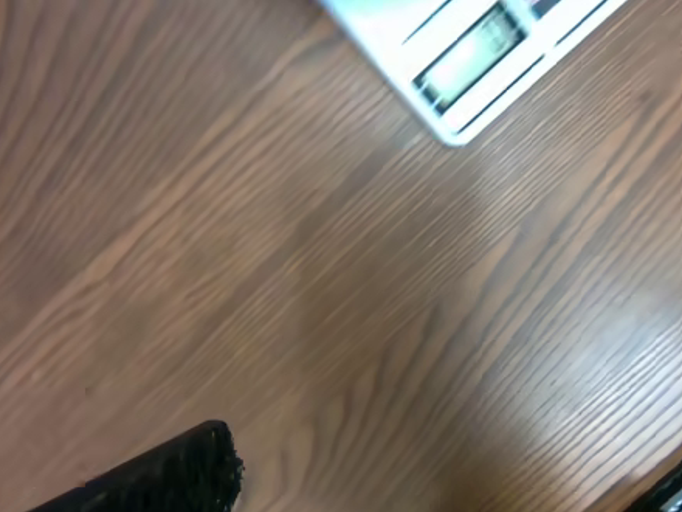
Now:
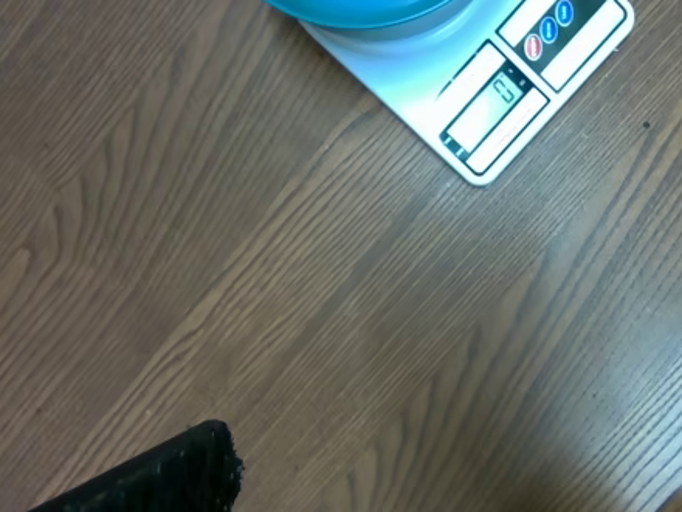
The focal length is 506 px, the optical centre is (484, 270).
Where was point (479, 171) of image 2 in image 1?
[455, 128]
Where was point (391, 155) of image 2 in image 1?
[350, 98]
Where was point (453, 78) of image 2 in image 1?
[437, 10]
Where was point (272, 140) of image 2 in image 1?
[201, 59]
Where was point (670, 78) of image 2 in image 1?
[678, 45]
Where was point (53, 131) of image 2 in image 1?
out of view
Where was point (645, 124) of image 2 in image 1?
[643, 96]
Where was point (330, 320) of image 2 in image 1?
[267, 283]
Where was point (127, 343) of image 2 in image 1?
[7, 292]
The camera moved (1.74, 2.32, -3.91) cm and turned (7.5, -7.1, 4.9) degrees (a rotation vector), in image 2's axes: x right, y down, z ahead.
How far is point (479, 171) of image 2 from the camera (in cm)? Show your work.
In image 1: (455, 128)
Lens distortion: small
Corrected for the turn = (455, 128) rotated by (-7.5, 7.1, -4.9) degrees = (509, 198)
Shift in x = 509 − 479 = 30 px
Pixels from centre = 509 − 484 = 25 px
Depth = (focal length × move right − pixels from centre × move ahead) / shift = (506 × 1.74 − 25 × (-3.91)) / 30 = (880.44 − (-97.75)) / 30 = 978.19 / 30 = 32.6 cm
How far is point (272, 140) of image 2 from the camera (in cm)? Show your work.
In image 1: (201, 59)
Lens distortion: small
Corrected for the turn = (201, 59) rotated by (-7.5, 7.1, -4.9) degrees = (275, 162)
Shift in y = 162 − 140 = 22 px
Pixels from centre = 162 − 270 = -108 px
Depth = (focal length × move down − pixels from centre × move ahead) / shift = (506 × 2.32 − (-108) × (-3.91)) / 22 = (1173.92 − 422.28) / 22 = 751.64 / 22 = 34.2 cm
